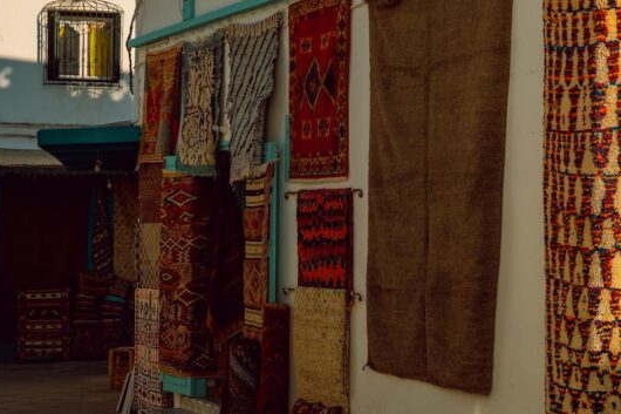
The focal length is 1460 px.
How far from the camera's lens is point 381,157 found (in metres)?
8.67

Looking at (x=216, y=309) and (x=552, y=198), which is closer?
(x=552, y=198)

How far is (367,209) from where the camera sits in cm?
891

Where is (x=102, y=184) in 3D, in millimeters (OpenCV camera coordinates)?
(-2594, -277, 18251)

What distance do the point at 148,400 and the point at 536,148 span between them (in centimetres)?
545

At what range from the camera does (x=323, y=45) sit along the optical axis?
939 centimetres

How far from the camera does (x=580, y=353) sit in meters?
6.83

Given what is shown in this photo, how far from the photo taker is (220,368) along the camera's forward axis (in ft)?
36.7

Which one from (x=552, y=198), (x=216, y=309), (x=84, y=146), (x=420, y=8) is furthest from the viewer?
(x=84, y=146)

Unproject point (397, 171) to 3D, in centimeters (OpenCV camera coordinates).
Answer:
(51, -20, 848)

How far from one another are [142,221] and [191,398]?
180 centimetres

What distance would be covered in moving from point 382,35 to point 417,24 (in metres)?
0.38

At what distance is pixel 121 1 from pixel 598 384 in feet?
41.7

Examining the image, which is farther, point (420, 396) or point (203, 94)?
point (203, 94)

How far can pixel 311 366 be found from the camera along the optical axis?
9446 mm

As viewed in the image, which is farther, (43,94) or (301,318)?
(43,94)

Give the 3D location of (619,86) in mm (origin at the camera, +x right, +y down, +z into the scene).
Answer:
(1431, -559, 6791)

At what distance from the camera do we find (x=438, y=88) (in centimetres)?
812

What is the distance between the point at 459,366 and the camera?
7.84m

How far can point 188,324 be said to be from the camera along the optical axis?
1109 centimetres

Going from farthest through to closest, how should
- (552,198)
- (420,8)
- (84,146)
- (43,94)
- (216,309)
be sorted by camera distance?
(43,94), (84,146), (216,309), (420,8), (552,198)

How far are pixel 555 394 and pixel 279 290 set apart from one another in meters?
3.33

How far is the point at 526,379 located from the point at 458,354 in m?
0.55
